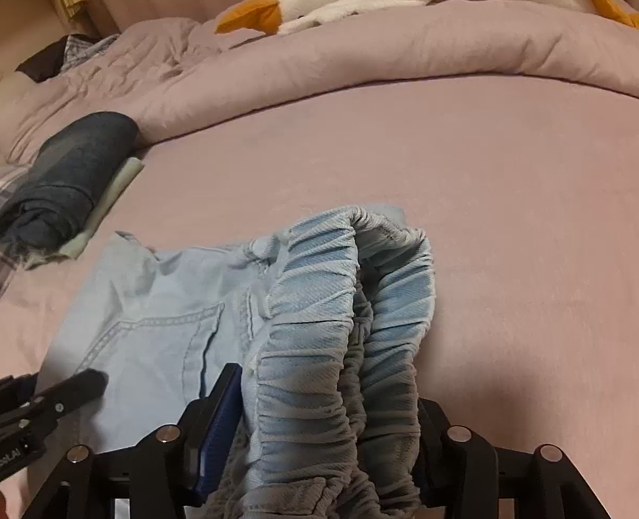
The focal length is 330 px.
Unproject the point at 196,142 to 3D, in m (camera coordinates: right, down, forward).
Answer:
(-0.164, -0.159, 0.393)

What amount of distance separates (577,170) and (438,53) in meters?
0.20

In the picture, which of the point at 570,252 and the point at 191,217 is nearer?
the point at 570,252

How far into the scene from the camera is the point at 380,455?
0.08 meters

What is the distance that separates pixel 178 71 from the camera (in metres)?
0.54

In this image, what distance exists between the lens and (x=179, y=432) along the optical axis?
0.07m

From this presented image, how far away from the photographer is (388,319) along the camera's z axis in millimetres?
109

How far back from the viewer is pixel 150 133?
42.4 cm

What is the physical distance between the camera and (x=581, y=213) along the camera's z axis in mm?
152

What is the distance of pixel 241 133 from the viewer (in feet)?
1.17

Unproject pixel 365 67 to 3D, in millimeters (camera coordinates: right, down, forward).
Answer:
(52, -219, 320)

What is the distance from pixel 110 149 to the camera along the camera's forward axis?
1.185 feet

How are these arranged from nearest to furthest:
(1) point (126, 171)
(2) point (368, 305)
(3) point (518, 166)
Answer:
(2) point (368, 305) < (3) point (518, 166) < (1) point (126, 171)

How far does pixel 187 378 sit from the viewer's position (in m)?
0.14

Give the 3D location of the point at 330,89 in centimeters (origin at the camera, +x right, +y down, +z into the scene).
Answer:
(1.3, -20.6, 35.5)

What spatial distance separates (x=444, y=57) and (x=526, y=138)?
0.15 m

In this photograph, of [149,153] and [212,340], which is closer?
[212,340]

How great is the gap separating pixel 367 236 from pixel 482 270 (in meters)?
0.09

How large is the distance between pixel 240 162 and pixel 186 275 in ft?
0.56

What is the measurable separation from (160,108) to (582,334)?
523 millimetres

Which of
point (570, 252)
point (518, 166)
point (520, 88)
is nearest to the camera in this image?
point (570, 252)

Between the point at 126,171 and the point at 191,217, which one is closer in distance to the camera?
the point at 191,217

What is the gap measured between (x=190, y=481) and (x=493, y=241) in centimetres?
17.6
